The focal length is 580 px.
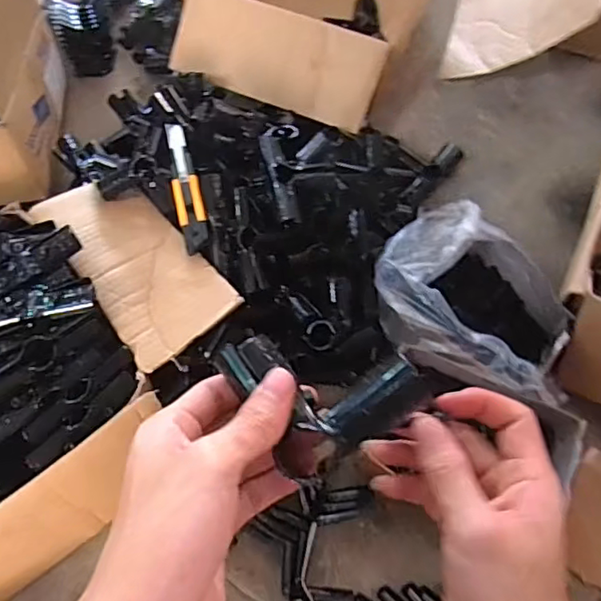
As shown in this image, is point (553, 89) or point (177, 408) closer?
point (177, 408)

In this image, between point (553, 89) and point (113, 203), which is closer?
point (113, 203)

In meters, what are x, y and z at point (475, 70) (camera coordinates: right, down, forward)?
(0.282, -0.376, 0.953)

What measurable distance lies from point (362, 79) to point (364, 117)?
54mm

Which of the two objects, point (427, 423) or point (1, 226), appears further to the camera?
point (1, 226)

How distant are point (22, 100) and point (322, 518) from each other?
2.124ft

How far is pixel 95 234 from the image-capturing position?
0.683 meters

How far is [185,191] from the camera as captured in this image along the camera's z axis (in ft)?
2.337

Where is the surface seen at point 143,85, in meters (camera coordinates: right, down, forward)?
(-0.273, -0.374, 0.969)

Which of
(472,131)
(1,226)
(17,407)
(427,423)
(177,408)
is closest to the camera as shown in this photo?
(177,408)

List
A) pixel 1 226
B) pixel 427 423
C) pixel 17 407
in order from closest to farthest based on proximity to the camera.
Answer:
1. pixel 427 423
2. pixel 17 407
3. pixel 1 226

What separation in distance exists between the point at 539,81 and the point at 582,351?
51.3cm

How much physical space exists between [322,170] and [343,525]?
0.426m

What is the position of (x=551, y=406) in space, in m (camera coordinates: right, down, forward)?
(0.268, 0.111, 0.665)

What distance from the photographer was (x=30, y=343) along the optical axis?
57.9cm

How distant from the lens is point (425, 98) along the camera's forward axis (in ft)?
3.174

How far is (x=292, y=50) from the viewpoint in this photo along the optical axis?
0.834 metres

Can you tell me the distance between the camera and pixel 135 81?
3.174 feet

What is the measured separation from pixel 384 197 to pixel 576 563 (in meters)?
0.469

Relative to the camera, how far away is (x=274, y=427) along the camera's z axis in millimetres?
276

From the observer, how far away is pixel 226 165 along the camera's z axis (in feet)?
2.557

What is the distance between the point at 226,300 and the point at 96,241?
0.175m

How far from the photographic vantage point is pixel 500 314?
79.0 centimetres
